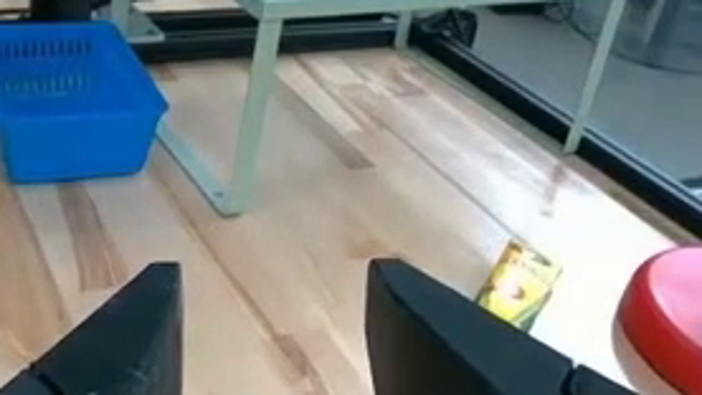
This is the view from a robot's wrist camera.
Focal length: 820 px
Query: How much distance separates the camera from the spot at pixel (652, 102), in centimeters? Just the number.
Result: 301.9
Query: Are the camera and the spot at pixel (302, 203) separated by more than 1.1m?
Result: nope
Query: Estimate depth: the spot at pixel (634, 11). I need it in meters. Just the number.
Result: 3.564
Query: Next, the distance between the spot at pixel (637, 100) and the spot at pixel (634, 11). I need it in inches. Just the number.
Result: 28.0
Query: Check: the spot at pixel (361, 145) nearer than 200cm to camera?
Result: yep
